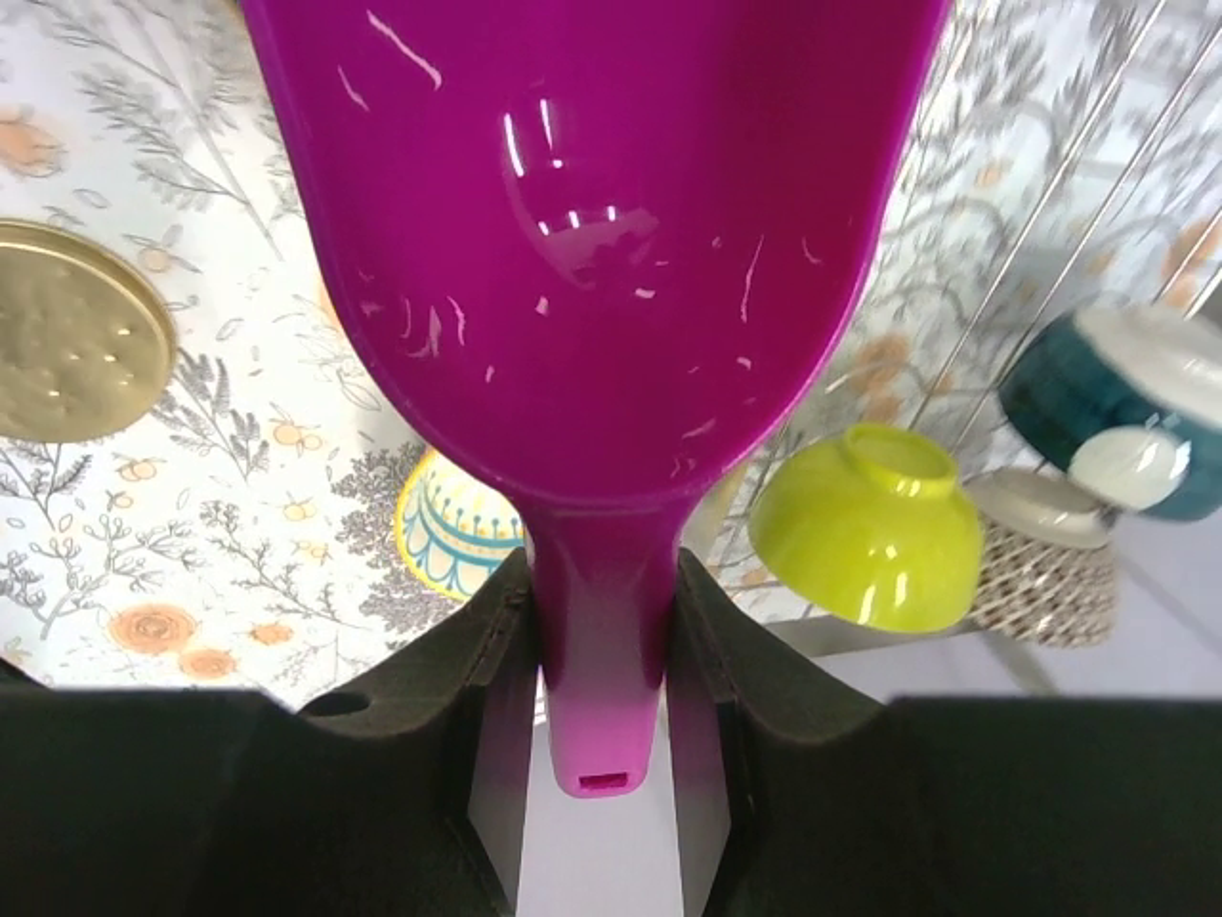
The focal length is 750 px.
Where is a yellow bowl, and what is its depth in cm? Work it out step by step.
Position in the image: (863, 524)
Opposite edges: (760, 497), (980, 552)
Span in the image = √((980 − 760)² + (552 − 497)²) = 227 px
True span ≈ 9.9 cm
Distance from the camera = focal length × true span ÷ span in the image = 750 × 9.9 ÷ 227 = 32.7 cm
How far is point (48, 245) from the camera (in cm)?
24.2
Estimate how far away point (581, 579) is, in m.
0.11
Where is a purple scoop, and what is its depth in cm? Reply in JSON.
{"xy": [596, 218], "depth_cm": 8.5}
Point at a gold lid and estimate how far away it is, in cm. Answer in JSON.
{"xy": [86, 329], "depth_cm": 25.9}
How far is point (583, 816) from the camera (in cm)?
55.2
